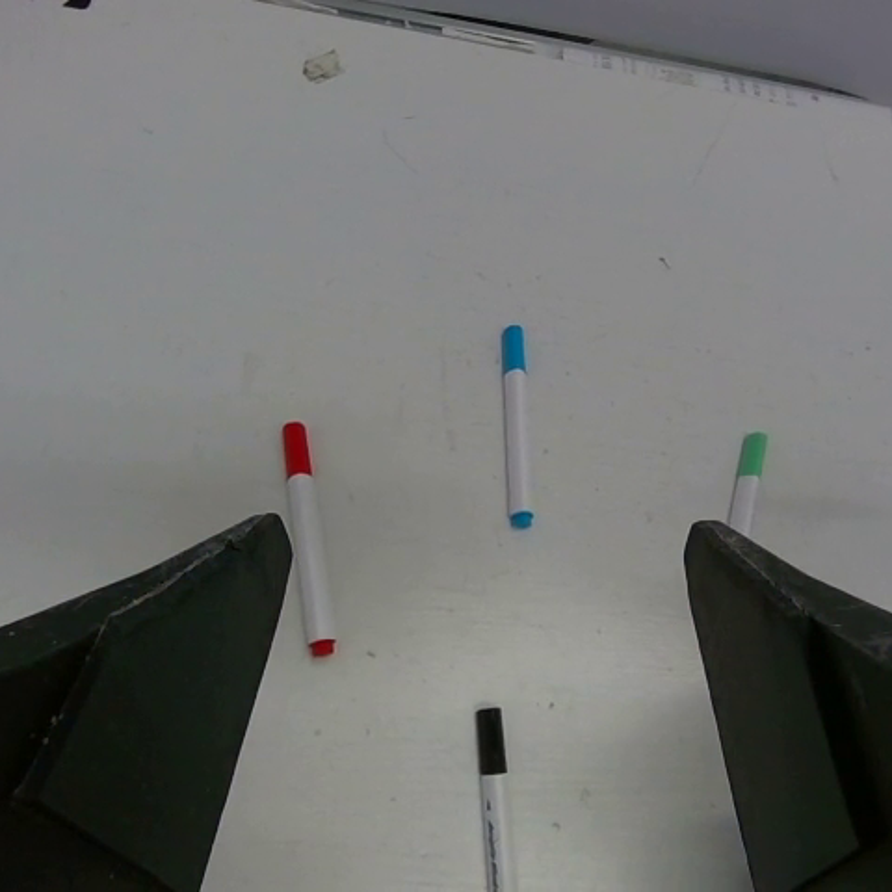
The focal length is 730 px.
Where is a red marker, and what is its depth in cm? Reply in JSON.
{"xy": [303, 493], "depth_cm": 37.7}
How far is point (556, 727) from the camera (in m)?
0.365
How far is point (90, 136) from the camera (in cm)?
43.9
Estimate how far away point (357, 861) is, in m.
0.328
